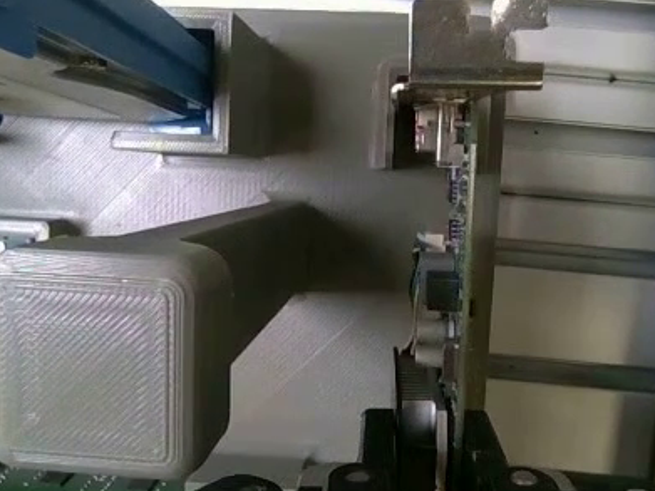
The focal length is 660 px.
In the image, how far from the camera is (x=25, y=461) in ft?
0.28

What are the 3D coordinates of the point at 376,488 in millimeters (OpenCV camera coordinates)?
(8, 40, 107)

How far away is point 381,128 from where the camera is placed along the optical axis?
0.571ft

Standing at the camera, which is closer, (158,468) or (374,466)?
(158,468)

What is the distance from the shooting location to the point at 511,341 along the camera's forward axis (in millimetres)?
221

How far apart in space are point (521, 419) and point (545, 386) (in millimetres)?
14

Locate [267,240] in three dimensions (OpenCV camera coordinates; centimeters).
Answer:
(-1.4, -0.1, 15.7)

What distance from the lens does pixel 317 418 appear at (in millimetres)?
224

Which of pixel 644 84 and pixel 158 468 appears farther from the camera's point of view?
pixel 644 84

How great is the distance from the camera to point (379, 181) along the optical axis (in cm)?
21.5

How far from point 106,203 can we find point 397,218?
9.8 centimetres

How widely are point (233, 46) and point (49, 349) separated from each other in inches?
4.63

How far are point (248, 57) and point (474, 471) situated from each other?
0.428 ft

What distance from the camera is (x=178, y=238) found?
3.72 inches

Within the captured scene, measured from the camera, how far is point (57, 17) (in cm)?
10.6

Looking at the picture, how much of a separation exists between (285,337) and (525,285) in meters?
0.08

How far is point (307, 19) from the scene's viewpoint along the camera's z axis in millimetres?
213

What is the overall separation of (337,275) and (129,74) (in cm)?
10.1

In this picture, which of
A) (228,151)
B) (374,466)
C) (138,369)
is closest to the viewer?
(138,369)

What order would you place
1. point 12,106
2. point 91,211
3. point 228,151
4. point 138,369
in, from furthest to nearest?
point 91,211, point 12,106, point 228,151, point 138,369

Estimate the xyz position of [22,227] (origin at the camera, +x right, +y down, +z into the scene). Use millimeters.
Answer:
(-99, -6, 221)

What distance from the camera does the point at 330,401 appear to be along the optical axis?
223mm

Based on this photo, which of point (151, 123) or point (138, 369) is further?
point (151, 123)
